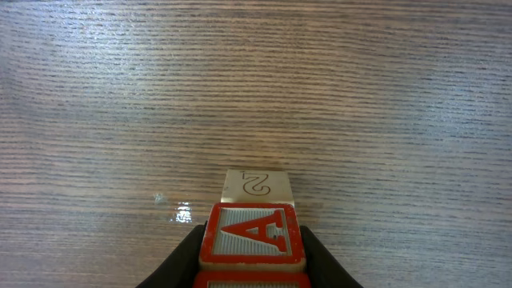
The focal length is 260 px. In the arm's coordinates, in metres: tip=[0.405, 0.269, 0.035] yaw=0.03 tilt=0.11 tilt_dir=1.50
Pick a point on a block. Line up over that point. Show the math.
Block: pixel (253, 186)
Going straight down, the gripper lands at: (252, 184)
Gap right in the picture: about 0.000 m
Gap up in the picture: about 0.009 m
Picture right, in the arm's axes = (cos(yaw), sin(yaw)) = (cos(0.03), sin(0.03)) = (1.000, 0.030)
Picture up, in the arm's axes = (-sin(yaw), cos(yaw)) = (-0.030, 1.000)
Move = gap right * picture right + gap up * picture up = 0.000 * (1.000, 0.030) + 0.009 * (-0.030, 1.000) = (0.000, 0.009) m
Target = tip + move = (0.405, 0.269) + (0.000, 0.009) = (0.405, 0.278) m
Distance to move = sqrt(0.000^2 + 0.009^2) = 0.009 m
Lined up before the move (within 0.02 m)? 0.009 < 0.02, so yes
